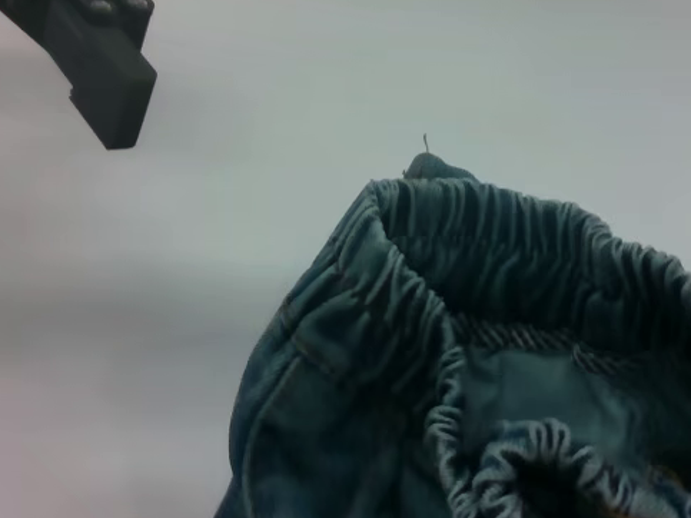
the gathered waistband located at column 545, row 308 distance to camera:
270 millimetres
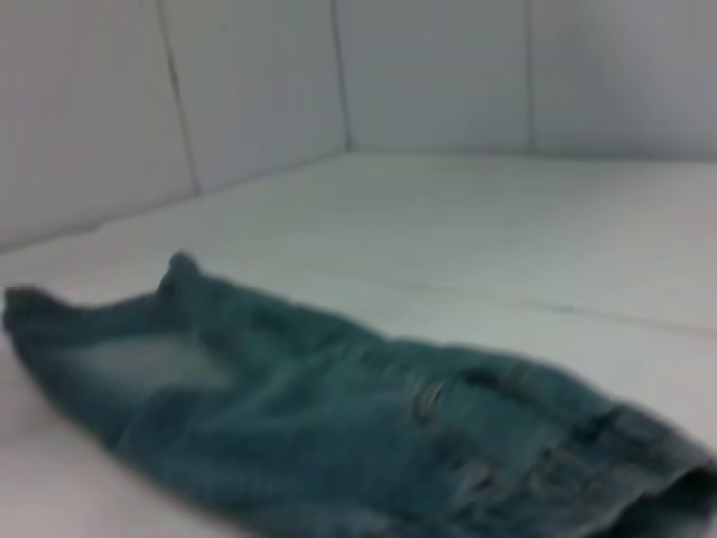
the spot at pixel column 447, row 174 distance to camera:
1072 millimetres
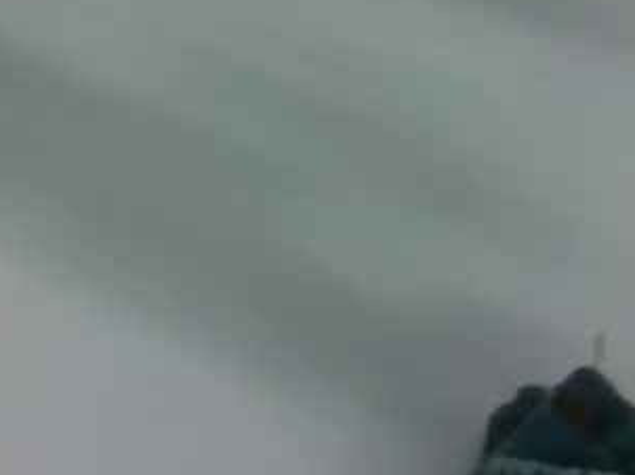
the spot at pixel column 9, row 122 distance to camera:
392 millimetres
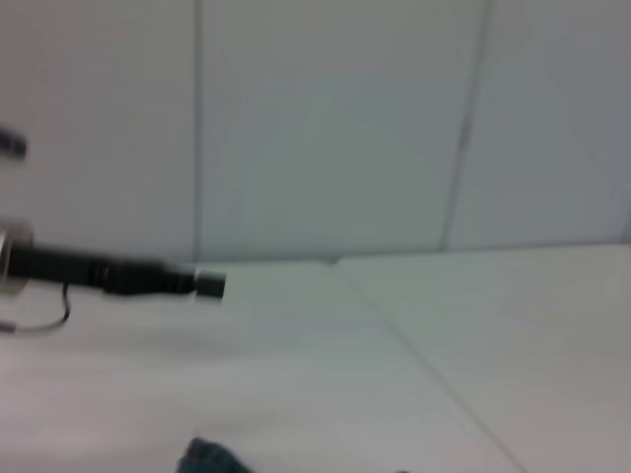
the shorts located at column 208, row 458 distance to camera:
409 millimetres
